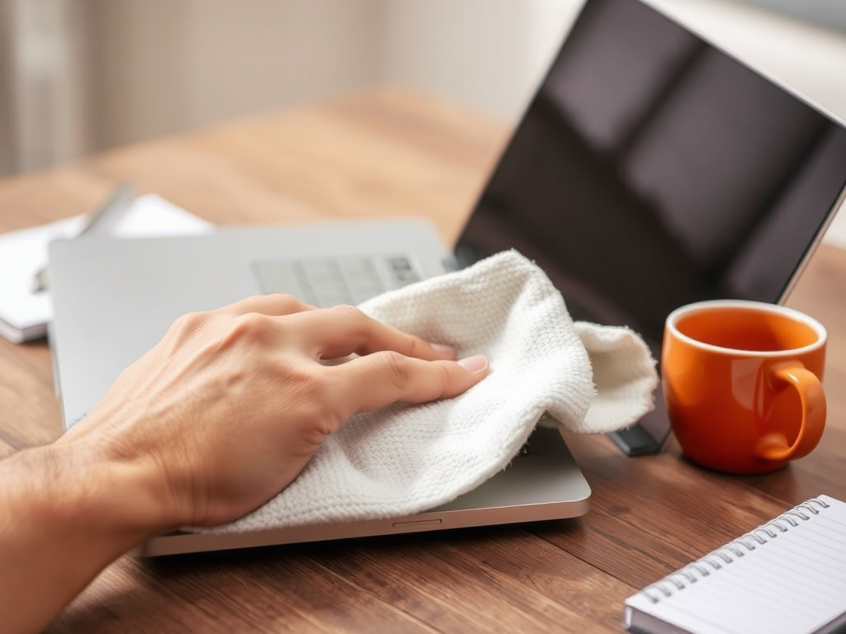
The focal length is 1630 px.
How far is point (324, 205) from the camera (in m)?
1.24
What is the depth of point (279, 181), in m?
1.29
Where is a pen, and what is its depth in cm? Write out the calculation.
Position in the image: (91, 223)
Edges: (31, 289), (131, 185)
Size in pixels = √((131 - 31)² + (289 - 185)²) = 144 px
True size ≈ 10.2 cm
Distance from the camera = focal length · true size / size in pixels = 1630 · 10.2 / 144 = 115.5 cm
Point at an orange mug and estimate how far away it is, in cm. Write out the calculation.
Position in the image: (743, 383)
Edges: (706, 302), (781, 466)
Size in pixels = √((781 - 706)² + (466 - 302)²) = 180 px
True size ≈ 9.0 cm
Distance from the camera = focal length · true size / size in pixels = 1630 · 9.0 / 180 = 81.5 cm
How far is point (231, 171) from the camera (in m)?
1.31
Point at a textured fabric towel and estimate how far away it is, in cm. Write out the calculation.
Position in the image: (482, 413)
Edges: (225, 532), (628, 328)
Size in pixels = √((628 - 225)² + (532 - 328)²) = 452 px
True size ≈ 22.0 cm
Distance from the camera = focal length · true size / size in pixels = 1630 · 22.0 / 452 = 79.3 cm
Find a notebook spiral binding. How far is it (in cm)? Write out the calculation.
Position in the image: (732, 551)
Edges: (645, 596), (823, 501)
Size in pixels = √((823 - 645)² + (596 - 501)²) = 202 px
True size ≈ 9.2 cm
Distance from the camera = focal length · true size / size in pixels = 1630 · 9.2 / 202 = 74.2 cm
